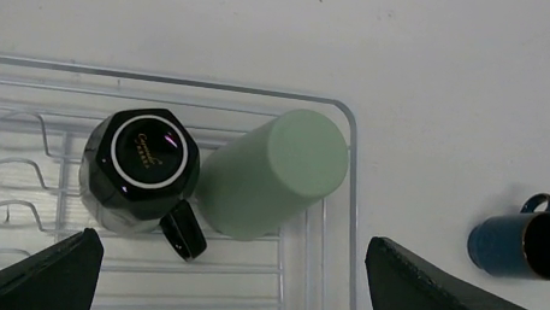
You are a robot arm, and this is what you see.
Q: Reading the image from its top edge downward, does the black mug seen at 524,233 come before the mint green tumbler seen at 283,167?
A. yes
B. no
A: B.
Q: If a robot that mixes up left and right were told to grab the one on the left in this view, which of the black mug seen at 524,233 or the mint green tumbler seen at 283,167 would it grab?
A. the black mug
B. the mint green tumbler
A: A.
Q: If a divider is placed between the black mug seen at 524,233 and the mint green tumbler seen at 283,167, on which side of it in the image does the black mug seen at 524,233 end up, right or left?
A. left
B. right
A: B.
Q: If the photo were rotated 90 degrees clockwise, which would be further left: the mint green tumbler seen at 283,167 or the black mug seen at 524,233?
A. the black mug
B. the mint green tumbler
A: A.
